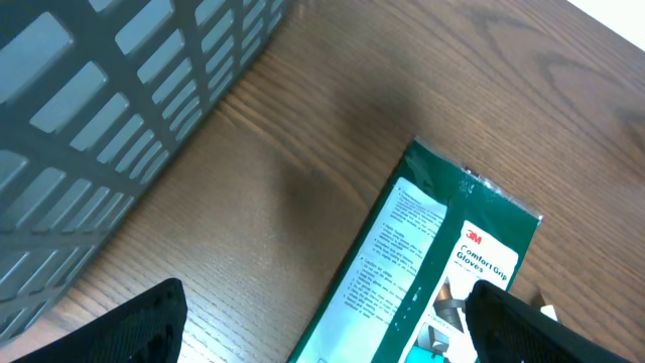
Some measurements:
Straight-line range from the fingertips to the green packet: 21.4 cm.
